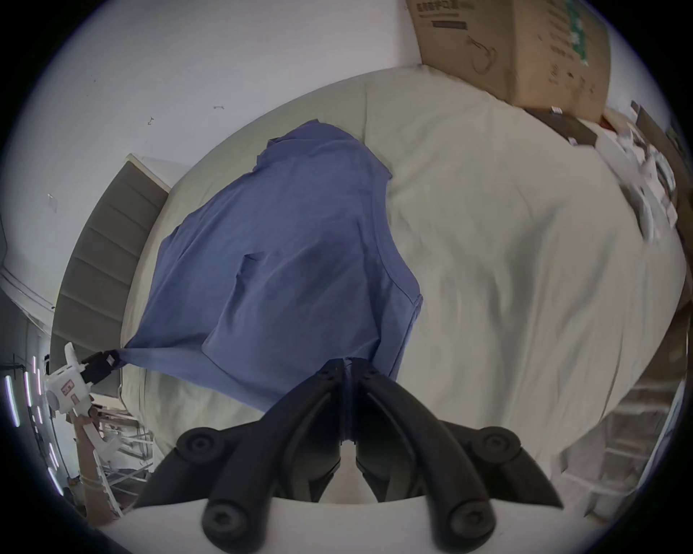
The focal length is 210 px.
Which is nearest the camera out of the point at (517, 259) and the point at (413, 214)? The point at (517, 259).
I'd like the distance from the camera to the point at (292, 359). Approx. 18.9 cm.
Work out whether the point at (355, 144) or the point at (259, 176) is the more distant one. The point at (259, 176).
